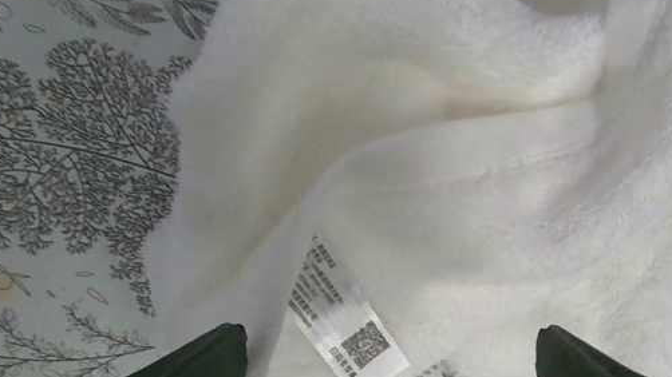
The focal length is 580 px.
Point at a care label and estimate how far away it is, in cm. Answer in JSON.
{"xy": [350, 328], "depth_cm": 19.9}
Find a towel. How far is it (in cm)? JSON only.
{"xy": [473, 138], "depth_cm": 18.7}
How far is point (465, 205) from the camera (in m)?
0.19
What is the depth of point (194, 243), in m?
0.19
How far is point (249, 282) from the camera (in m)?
0.18
